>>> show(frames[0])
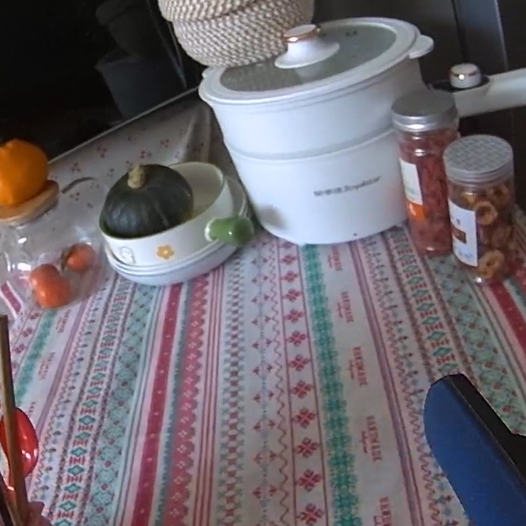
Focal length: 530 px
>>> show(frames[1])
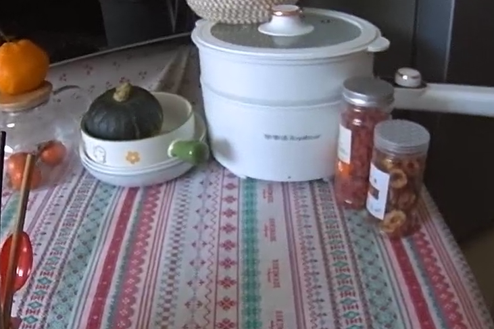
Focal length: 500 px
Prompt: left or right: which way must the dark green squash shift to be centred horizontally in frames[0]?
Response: right

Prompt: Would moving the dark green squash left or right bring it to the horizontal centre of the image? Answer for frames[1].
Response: right

